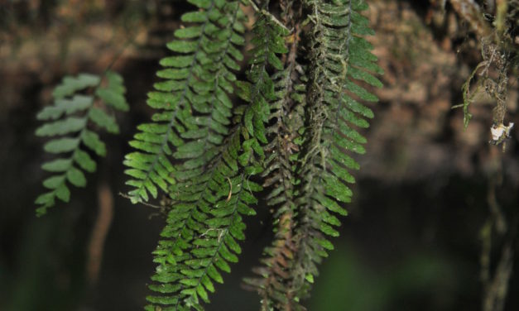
1. In terms of distance from the camera, does the green leaf located at [61, 145] exceed point [250, 93]? True or false?
true
2. I'd like the distance from the camera to point [347, 62]. Write numbers in words.
seventeen centimetres
3. Please estimate how far point [347, 62] lies from the green leaf located at [61, 145]. Write numbers in words.
eleven centimetres
4. how far point [160, 146] from point [290, 96]
Write numbers in words.
five centimetres
5. How far does point [160, 146] lie from the point of view of this shot? Write numbers in words.
eighteen centimetres
6. Point [290, 96] is less than 30 centimetres from camera, true? True or false?
true
